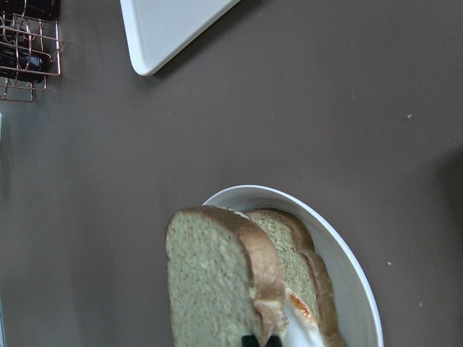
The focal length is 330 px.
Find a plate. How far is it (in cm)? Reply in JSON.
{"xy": [360, 329], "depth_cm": 22.3}
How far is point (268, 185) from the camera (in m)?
0.288
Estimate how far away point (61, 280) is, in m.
0.668
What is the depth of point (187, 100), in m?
0.358
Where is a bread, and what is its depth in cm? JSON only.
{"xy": [306, 274], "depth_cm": 24.0}
